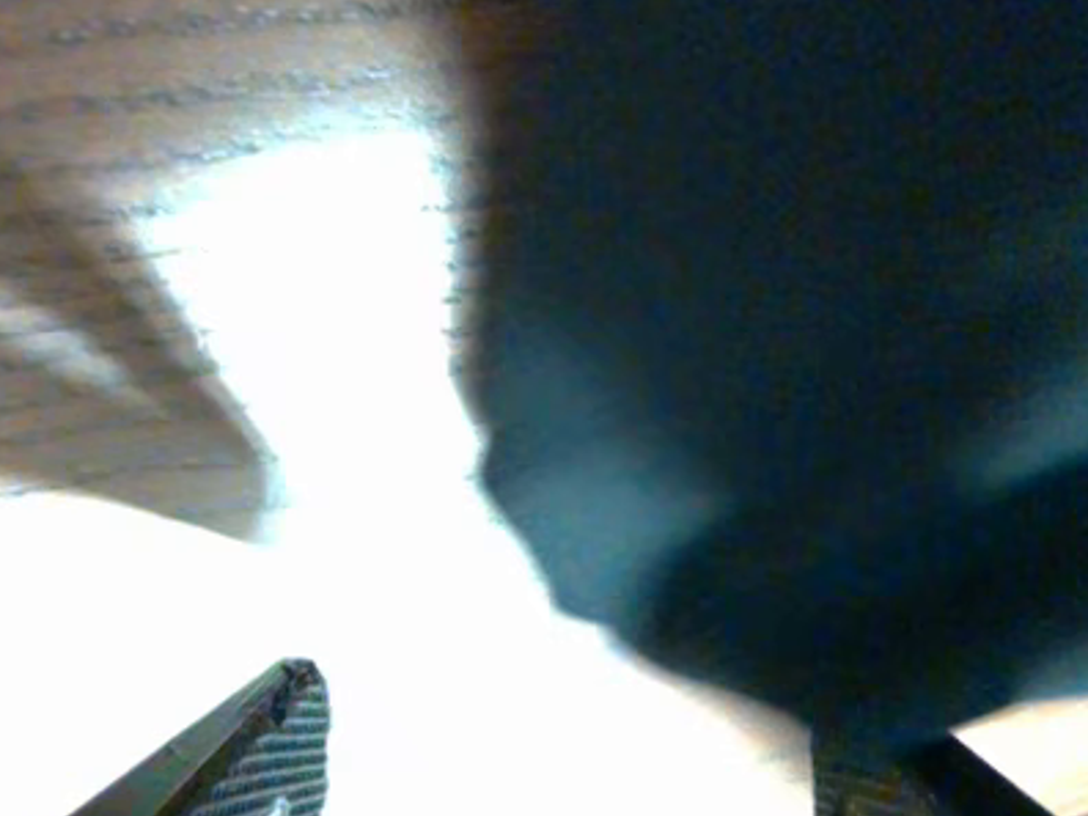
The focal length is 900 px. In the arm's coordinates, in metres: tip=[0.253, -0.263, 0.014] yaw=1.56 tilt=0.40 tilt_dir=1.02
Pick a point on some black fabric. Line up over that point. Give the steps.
Black fabric: pixel (954, 320)
Going straight down, the gripper lands at: (486, 548)
Gap right in the image ~ 0.055 m
Gap up in the image ~ 0.030 m
Image right, in the arm's axes = (cos(yaw), sin(yaw)) = (cos(1.56), sin(1.56)) = (0.011, 1.000)
Image up, in the arm's axes = (-sin(yaw), cos(yaw)) = (-1.000, 0.011)
Move = gap right * image right + gap up * image up = 0.055 * (0.011, 1.000) + 0.030 * (-1.000, 0.011) = (-0.029, 0.055) m
Goal = tip + move = (0.253, -0.263) + (-0.029, 0.055) = (0.224, -0.208) m
Length of the move = sqrt((-0.029)**2 + 0.055**2) = 0.062 m
Lined up already (within 0.02 m)? 0.062 >= 0.02, so no
